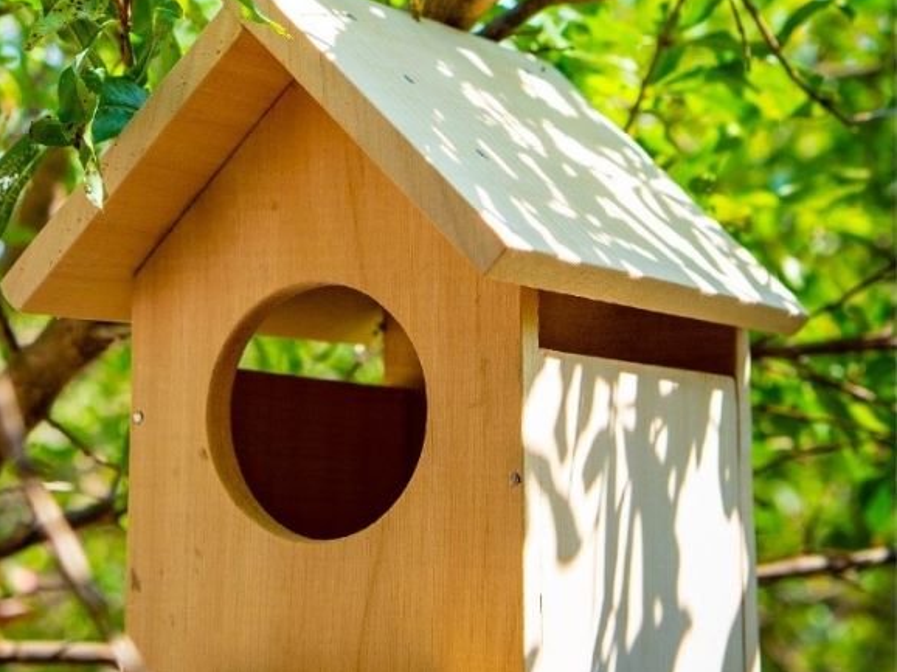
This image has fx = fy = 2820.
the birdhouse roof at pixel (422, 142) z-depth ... 25.0 inches
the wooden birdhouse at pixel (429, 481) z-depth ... 25.5 inches
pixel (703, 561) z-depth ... 28.2 inches
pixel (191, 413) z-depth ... 27.6 inches
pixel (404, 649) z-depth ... 25.3 inches
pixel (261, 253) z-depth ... 27.3 inches
